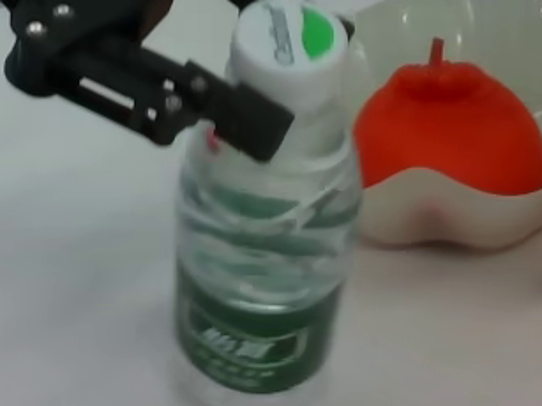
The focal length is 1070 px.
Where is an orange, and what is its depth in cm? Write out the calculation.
Location: (445, 133)
Opposite edges: (361, 111), (536, 120)
Apparent size = sqrt((536 - 361)^2 + (120 - 111)^2) = 175 px
Physical size: about 7.6 cm
Distance from the camera = focal length * physical size / apparent size = 1070 * 7.6 / 175 = 46.5 cm
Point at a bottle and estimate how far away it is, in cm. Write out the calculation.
Location: (267, 272)
Opposite edges: (177, 192), (355, 224)
Apparent size = sqrt((355 - 177)^2 + (224 - 192)^2) = 181 px
Physical size: about 5.8 cm
Distance from the camera = focal length * physical size / apparent size = 1070 * 5.8 / 181 = 34.3 cm
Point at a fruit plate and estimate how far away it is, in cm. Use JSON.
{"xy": [516, 32], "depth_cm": 58.6}
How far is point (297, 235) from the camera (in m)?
0.34
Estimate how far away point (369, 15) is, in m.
0.61
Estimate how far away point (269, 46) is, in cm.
30.7
